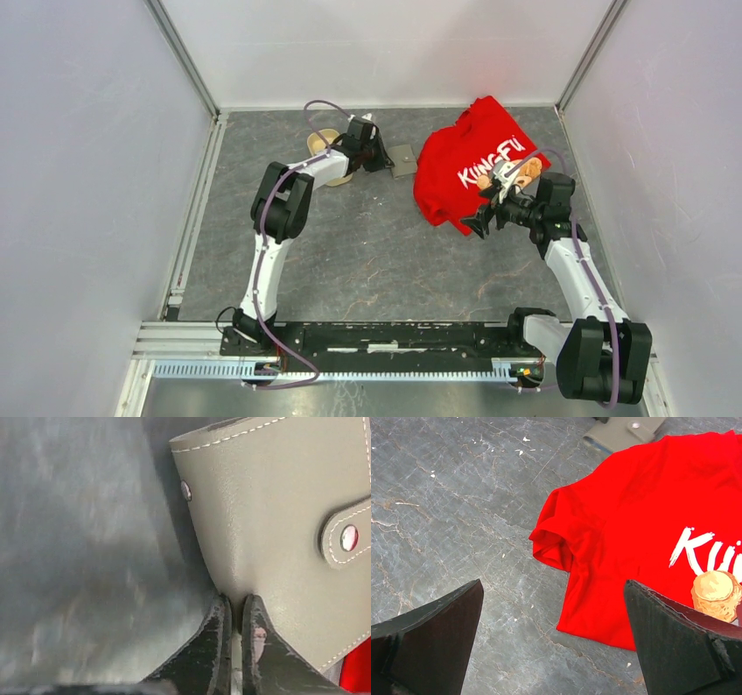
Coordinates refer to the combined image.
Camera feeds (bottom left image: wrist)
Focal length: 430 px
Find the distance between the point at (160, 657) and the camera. roughly 15.2 cm
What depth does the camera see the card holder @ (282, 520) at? roughly 13.8 cm
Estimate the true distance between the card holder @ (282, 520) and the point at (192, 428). roughly 4.2 cm
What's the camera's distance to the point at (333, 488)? roughly 14.4 cm
